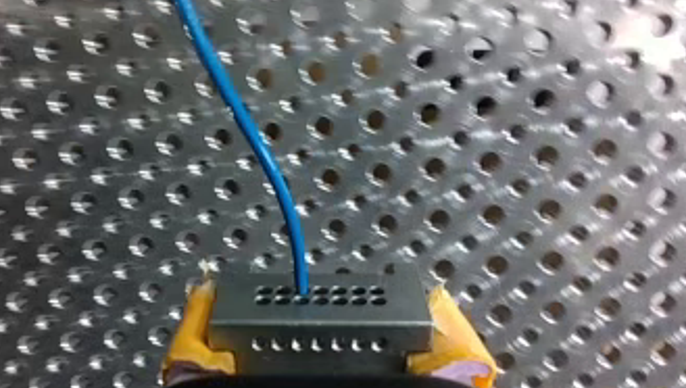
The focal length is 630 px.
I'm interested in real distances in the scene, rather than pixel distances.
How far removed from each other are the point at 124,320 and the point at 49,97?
3.78 inches

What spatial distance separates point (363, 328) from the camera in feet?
0.40

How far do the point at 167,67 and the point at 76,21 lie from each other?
0.125ft

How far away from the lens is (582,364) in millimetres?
251

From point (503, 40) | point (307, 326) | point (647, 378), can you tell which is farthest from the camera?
point (647, 378)

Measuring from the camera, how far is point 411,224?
244 mm

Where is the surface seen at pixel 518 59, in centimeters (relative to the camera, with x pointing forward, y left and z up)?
(22.8, -6.2, 4.7)

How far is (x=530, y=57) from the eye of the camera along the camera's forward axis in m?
0.23

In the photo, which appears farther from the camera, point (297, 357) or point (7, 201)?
point (7, 201)

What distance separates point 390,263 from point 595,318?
0.266 feet

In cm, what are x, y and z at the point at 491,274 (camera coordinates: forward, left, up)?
(24.6, -5.7, -3.1)

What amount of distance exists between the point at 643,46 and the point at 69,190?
8.70 inches

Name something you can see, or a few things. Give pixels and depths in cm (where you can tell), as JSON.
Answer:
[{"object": "thin blue cable", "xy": [236, 107]}, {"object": "small grey rectangular connector", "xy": [317, 320], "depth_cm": 12.3}]

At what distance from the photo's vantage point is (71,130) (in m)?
0.24

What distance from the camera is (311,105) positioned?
237 millimetres

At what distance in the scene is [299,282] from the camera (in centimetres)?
13.3

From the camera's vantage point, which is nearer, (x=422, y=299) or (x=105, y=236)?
(x=422, y=299)

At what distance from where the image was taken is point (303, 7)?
22.9 centimetres
